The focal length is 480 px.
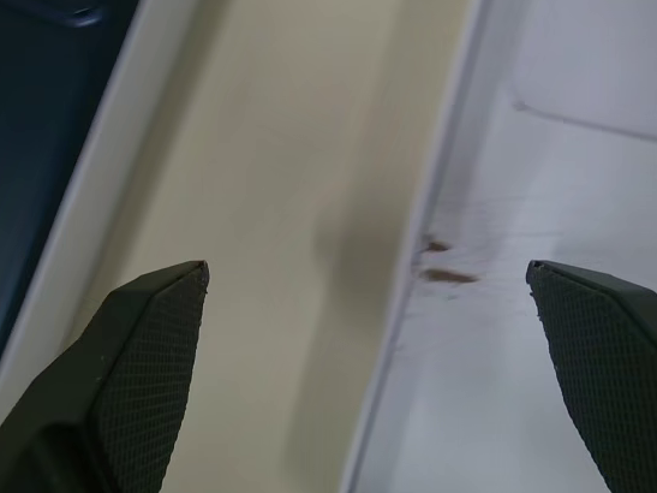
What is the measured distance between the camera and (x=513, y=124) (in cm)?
12.3

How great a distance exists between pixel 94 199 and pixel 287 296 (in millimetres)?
63

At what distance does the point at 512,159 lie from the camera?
0.403 feet

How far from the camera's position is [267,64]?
0.440ft

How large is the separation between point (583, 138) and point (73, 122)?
5.45 inches

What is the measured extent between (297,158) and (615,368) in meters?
0.092

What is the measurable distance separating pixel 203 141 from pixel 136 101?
2.2 centimetres

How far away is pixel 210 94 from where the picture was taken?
0.134m

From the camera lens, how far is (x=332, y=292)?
129 millimetres

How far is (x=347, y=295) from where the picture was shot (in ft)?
0.419

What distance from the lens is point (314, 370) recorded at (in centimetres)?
12.9

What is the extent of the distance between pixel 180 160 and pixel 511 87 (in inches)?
3.64

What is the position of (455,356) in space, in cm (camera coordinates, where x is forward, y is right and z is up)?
(12.1, 3.2, -2.8)

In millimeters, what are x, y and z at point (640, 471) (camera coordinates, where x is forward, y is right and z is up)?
(67, 44, -32)

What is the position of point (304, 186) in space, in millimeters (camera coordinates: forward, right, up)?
(134, -7, 17)

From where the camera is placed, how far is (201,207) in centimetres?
13.5

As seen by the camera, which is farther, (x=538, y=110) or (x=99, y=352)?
(x=538, y=110)

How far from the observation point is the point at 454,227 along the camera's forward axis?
0.125m

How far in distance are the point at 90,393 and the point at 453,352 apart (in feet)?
0.290

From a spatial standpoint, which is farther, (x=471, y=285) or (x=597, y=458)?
(x=471, y=285)
